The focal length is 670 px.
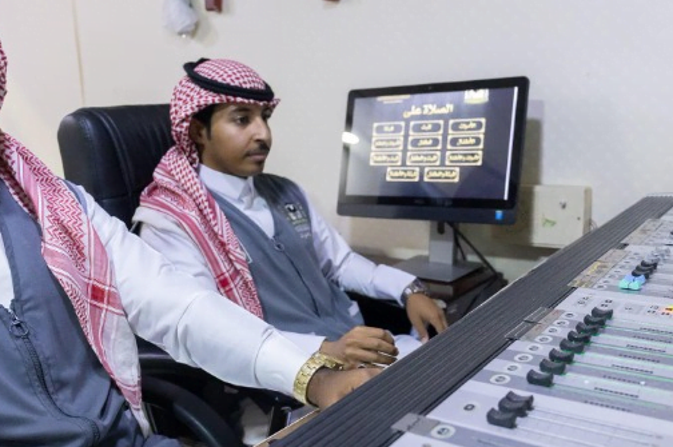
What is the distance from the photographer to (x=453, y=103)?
1.89 meters

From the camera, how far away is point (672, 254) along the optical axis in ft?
3.83

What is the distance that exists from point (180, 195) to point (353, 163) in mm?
585

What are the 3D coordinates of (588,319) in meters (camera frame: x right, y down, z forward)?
(0.30, 0.12, 0.80)

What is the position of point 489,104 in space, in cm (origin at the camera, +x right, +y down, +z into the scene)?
(41, -32, 184)

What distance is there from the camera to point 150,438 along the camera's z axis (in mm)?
1158

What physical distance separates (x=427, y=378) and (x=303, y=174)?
5.97ft

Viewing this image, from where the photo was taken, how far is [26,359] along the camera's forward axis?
100cm

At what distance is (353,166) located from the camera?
2039 millimetres

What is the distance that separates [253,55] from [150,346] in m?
1.32

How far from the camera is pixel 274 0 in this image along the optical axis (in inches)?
93.9

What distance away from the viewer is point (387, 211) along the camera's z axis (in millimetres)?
1960

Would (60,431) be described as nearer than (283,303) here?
Yes

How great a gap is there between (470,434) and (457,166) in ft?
4.50

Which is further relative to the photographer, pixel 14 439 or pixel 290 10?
pixel 290 10

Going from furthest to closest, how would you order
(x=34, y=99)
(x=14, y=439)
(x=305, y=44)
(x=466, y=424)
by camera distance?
(x=34, y=99), (x=305, y=44), (x=14, y=439), (x=466, y=424)

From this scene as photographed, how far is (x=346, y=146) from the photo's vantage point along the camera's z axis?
80.5 inches

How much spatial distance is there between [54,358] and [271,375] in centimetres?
35

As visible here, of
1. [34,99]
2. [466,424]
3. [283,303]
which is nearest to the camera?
[466,424]

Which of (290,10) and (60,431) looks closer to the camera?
(60,431)

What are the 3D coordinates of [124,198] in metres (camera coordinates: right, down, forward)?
(-0.56, -0.07, 1.75)

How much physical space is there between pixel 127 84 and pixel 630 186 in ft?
6.37

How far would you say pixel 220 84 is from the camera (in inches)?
68.1
